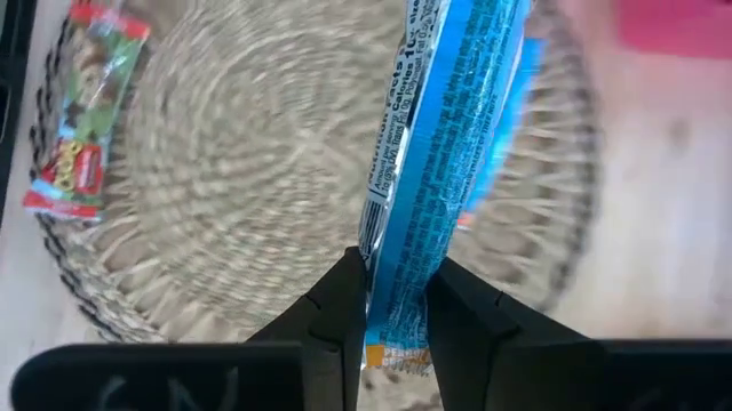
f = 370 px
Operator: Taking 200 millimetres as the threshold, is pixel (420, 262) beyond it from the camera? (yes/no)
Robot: no
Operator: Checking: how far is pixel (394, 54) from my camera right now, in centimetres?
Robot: Close to 24.4 centimetres.
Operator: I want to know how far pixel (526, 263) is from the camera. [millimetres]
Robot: Roughly 242 millimetres.
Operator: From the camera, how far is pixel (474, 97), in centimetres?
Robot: 7.8 centimetres or so.
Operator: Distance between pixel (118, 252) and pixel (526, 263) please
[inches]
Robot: roughly 10.7 inches
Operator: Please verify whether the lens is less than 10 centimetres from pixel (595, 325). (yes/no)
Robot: no
